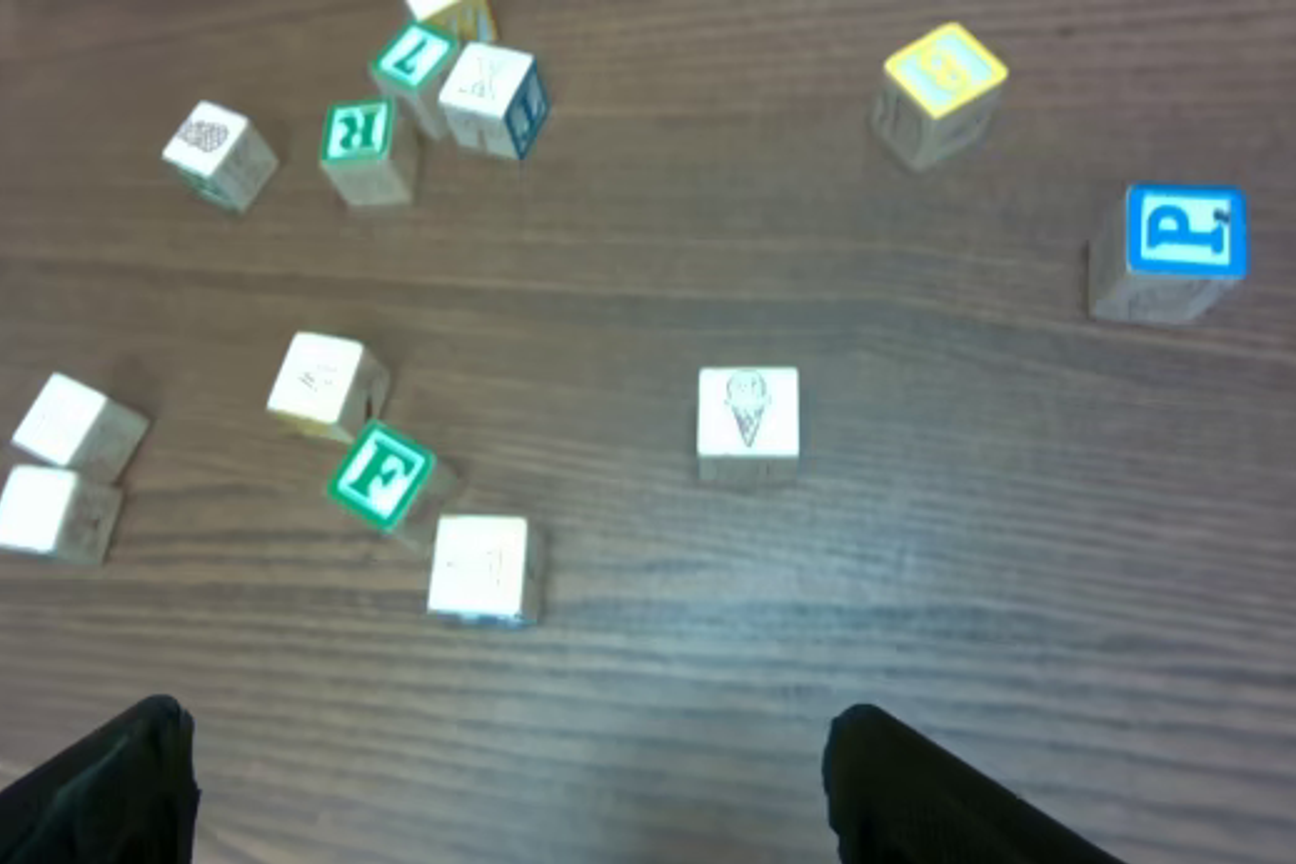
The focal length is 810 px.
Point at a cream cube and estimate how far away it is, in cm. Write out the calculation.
Pixel: (78, 433)
Edges: (62, 466), (101, 396)
Span in pixels = √((101 - 62)² + (466 - 396)²) = 80 px
Real span ≈ 3.0 cm
Depth = focal length · real span / span in pixels = 810 · 3.0 / 80 = 30.4 cm
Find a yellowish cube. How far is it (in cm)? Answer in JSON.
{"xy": [940, 98], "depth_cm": 27.0}
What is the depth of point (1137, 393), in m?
0.26
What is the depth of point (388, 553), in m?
0.29
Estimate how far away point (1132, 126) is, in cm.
28.5
